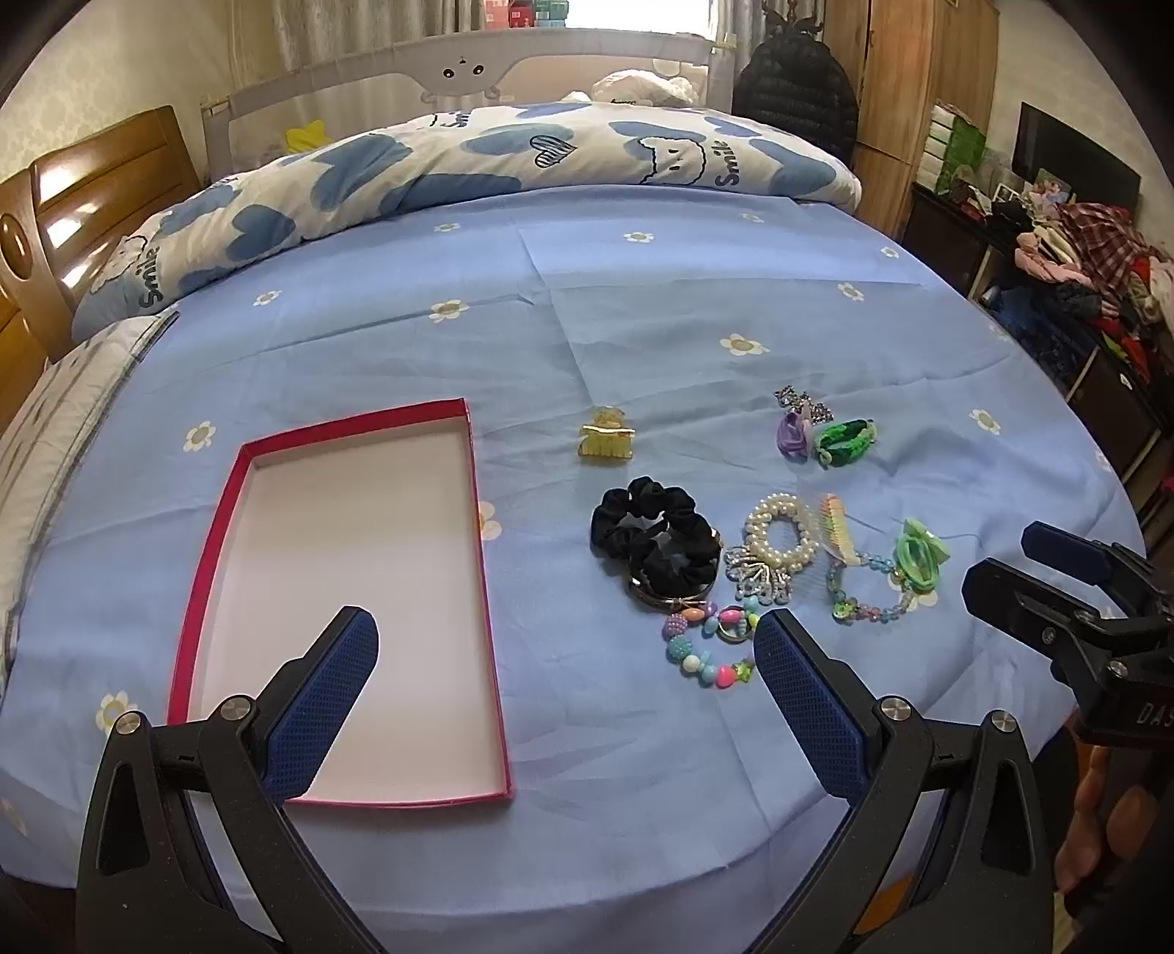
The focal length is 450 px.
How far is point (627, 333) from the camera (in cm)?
44.4
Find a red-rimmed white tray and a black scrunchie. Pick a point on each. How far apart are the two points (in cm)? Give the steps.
Red-rimmed white tray: pixel (356, 511), depth ≈ 30.7 cm
Black scrunchie: pixel (666, 505), depth ≈ 27.0 cm
Offset across the image ≈ 21.4 cm
Depth offset = 30.7 - 27.0 = 3.7 cm
Distance = √(offset across the image² + depth offset²) = √(21.4² + 3.7²) = 21.7 cm
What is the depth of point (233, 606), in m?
0.249
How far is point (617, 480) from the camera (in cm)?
32.5
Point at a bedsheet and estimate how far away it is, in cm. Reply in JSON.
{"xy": [670, 813], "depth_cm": 17.3}
